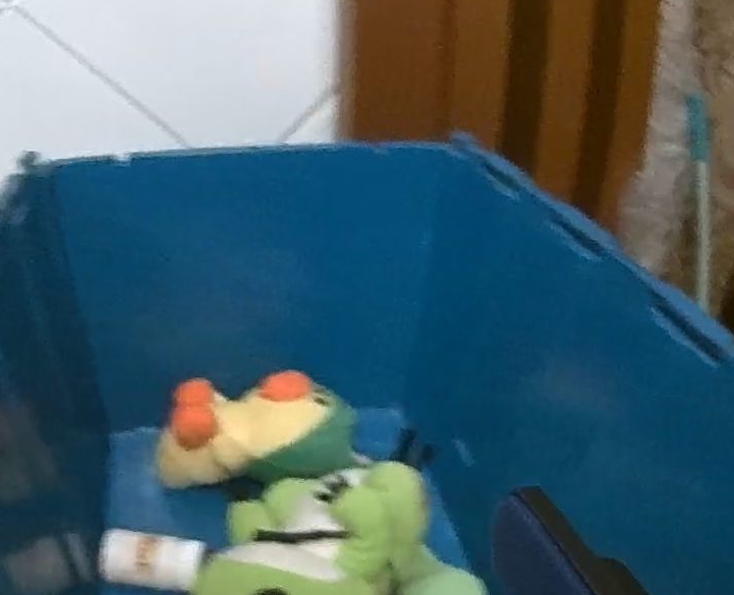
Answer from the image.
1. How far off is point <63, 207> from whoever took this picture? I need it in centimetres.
49.8 centimetres
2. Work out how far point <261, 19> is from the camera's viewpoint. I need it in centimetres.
77.3 centimetres
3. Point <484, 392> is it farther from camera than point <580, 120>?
no
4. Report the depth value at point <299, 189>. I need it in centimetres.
55.7 centimetres
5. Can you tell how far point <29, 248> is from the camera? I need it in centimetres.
40.1 centimetres
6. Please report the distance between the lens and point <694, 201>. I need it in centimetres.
97.2 centimetres
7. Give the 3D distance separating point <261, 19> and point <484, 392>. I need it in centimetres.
56.5 centimetres
